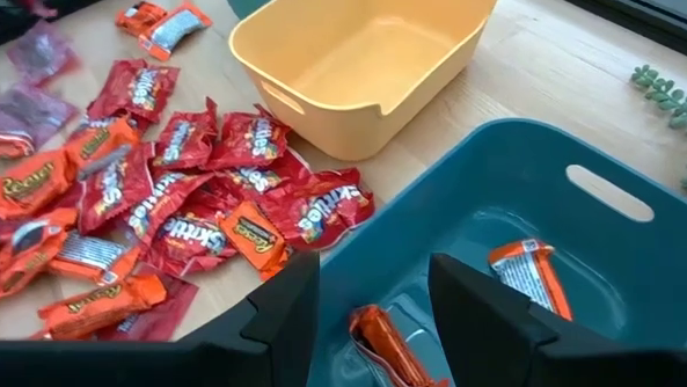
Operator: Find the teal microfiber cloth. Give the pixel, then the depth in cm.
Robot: Not in view
Operator: I wonder if the spot at [46, 57] is further away from the camera than the orange bin at [363, 46].
Robot: Yep
